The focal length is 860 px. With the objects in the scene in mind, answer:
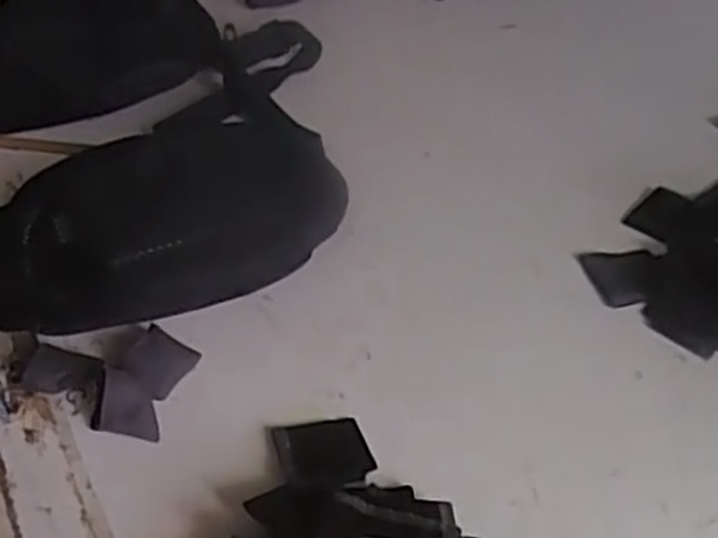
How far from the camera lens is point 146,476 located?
1.508 ft

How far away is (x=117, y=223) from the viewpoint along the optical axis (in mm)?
534

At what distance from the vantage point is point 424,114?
72.0cm

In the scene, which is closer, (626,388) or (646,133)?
(626,388)

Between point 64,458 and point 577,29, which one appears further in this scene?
point 577,29

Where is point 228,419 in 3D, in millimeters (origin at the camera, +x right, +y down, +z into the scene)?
(-77, 88, 491)

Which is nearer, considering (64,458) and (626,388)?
(64,458)

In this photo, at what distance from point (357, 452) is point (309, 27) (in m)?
0.468

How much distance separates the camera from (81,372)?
0.499 meters

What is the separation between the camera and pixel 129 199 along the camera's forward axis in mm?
543

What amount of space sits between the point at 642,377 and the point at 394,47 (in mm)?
384

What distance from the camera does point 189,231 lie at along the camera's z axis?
53.6cm

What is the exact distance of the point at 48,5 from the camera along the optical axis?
2.558ft

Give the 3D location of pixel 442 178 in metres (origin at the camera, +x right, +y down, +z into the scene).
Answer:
(0.061, -0.069, 0.674)

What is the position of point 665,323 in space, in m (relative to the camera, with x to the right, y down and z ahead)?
(0.187, 0.034, 0.573)

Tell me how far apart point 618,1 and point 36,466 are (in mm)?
743

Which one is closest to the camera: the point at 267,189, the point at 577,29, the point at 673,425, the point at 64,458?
the point at 64,458

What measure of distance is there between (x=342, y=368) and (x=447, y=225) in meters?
0.161

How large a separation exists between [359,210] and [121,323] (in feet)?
0.661

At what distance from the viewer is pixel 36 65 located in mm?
711

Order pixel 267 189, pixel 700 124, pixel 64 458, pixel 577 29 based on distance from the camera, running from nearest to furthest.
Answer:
pixel 64 458
pixel 267 189
pixel 700 124
pixel 577 29

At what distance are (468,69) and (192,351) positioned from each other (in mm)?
417

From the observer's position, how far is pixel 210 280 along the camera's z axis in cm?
54.0
